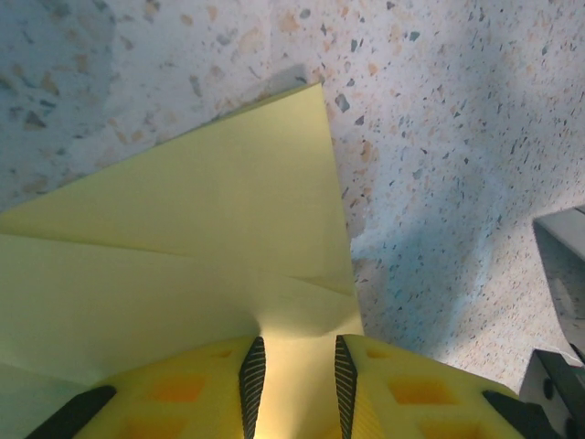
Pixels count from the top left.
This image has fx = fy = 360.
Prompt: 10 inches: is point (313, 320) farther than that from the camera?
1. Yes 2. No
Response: 2

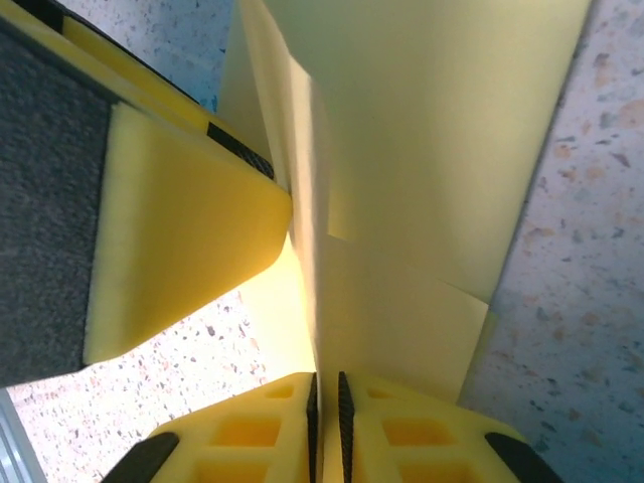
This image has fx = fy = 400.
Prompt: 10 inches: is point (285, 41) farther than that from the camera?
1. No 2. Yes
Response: 1

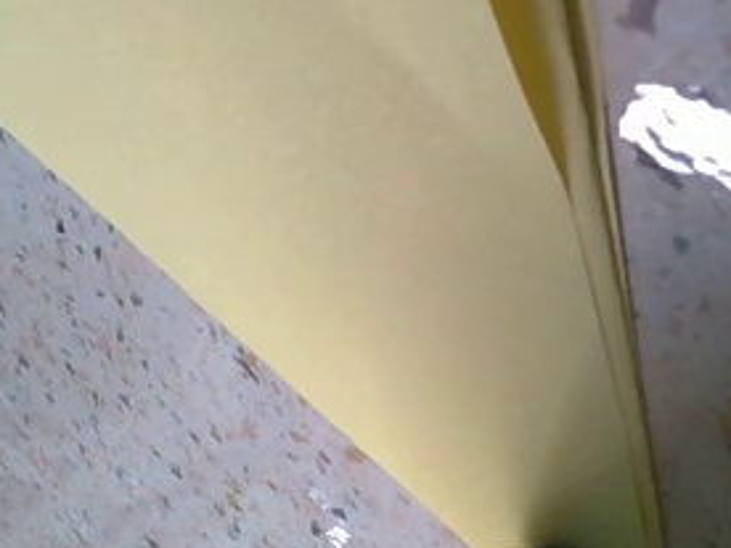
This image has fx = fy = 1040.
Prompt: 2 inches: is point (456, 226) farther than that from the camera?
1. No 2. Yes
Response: 2

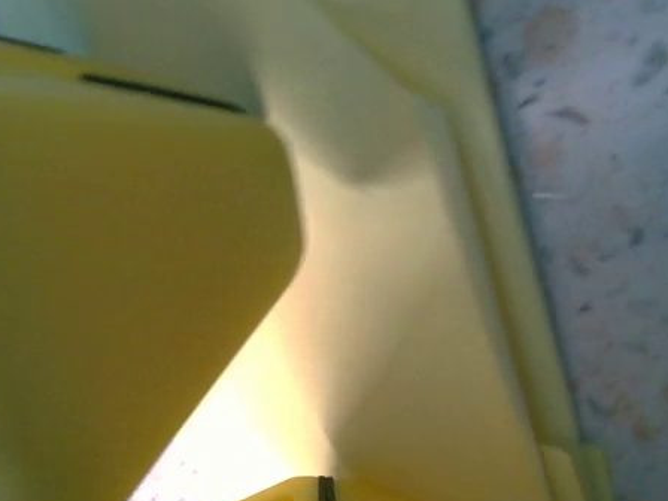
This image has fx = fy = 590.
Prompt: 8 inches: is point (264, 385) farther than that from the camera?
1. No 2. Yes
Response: 1

